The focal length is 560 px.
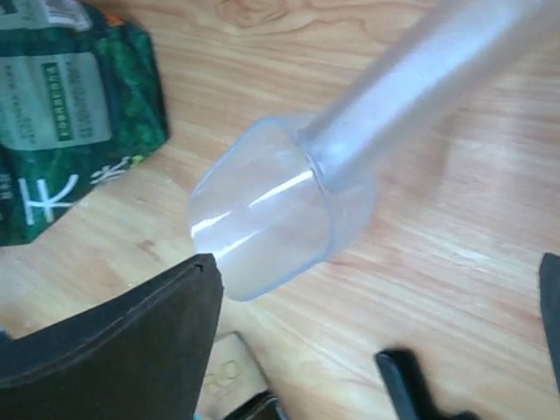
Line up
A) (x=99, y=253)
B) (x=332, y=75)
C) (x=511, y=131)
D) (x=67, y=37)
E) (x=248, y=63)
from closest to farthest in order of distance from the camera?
(x=511, y=131) < (x=332, y=75) < (x=248, y=63) < (x=67, y=37) < (x=99, y=253)

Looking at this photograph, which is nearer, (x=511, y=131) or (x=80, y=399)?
(x=80, y=399)

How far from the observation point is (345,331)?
281 millimetres

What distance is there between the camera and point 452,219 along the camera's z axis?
0.709ft

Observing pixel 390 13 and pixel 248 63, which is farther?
pixel 248 63

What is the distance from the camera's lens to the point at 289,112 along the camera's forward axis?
0.262 metres

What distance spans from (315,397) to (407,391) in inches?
3.10

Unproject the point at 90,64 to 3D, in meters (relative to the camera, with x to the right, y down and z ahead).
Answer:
(-0.094, -0.074, 0.303)

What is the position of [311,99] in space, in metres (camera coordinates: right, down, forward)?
(0.015, -0.049, 0.250)

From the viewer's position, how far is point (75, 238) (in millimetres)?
465

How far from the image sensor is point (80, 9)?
319 mm

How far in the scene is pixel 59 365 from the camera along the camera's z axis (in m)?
0.086

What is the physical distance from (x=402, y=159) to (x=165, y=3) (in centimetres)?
15.7

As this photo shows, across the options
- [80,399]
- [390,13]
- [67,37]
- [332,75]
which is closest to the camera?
[80,399]

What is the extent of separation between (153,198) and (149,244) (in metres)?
0.037

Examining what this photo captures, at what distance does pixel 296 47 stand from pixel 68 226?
0.288 m

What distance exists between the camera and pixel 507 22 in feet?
0.575

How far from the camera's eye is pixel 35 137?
30.0 cm

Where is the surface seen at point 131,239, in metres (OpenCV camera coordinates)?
(-0.098, 0.020, 0.404)

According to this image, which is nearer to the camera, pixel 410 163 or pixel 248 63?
pixel 410 163

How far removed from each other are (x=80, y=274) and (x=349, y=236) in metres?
0.311

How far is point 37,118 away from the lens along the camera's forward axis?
11.69 inches
